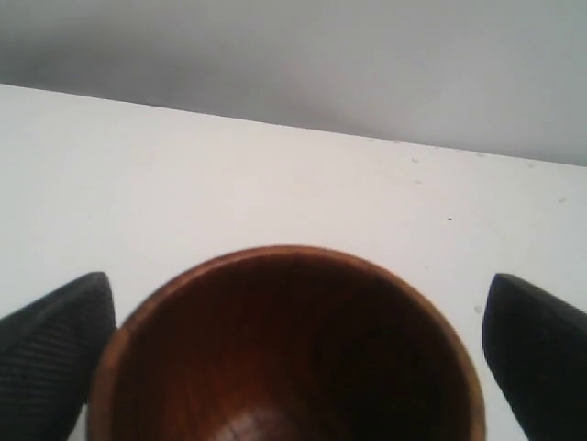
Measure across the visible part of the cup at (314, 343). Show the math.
Physical size ≈ 6.3 cm
Opposite edges: (110, 343), (461, 343)
Apparent size = 461 − 110 = 351 px
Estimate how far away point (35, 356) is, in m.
0.078
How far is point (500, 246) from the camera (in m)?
0.236
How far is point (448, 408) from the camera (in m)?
0.085
